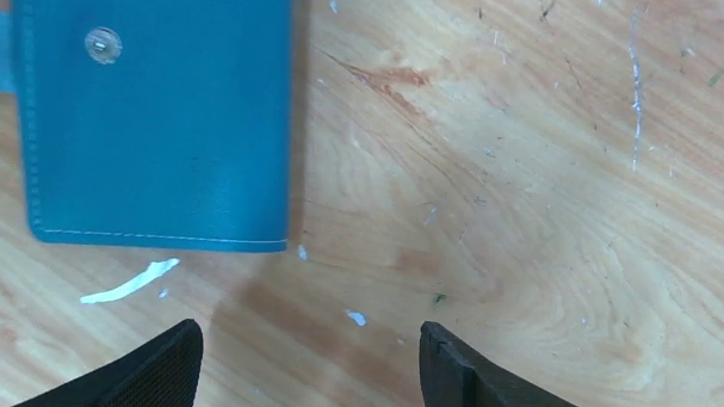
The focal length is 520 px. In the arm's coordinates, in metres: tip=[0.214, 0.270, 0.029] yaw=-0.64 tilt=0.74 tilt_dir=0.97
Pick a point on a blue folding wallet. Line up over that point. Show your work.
Blue folding wallet: pixel (143, 68)
Where the gripper would land: (312, 325)
Gap right in the picture ≈ -0.044 m
Gap up in the picture ≈ 0.072 m
Picture right, in the arm's axes = (cos(yaw), sin(yaw)) = (cos(-0.64), sin(-0.64)) = (0.802, -0.597)
Picture up, in the arm's axes = (-sin(yaw), cos(yaw)) = (0.597, 0.802)
Move = gap right × picture right + gap up × picture up = -0.044 × (0.802, -0.597) + 0.072 × (0.597, 0.802) = (0.008, 0.084) m
Target = tip + move = (0.214, 0.270) + (0.008, 0.084) = (0.222, 0.354) m
Distance to move = √(0.008² + 0.084²) = 0.084 m
Lined up before the move (within 0.02 m)? 0.084 ≥ 0.02, so no
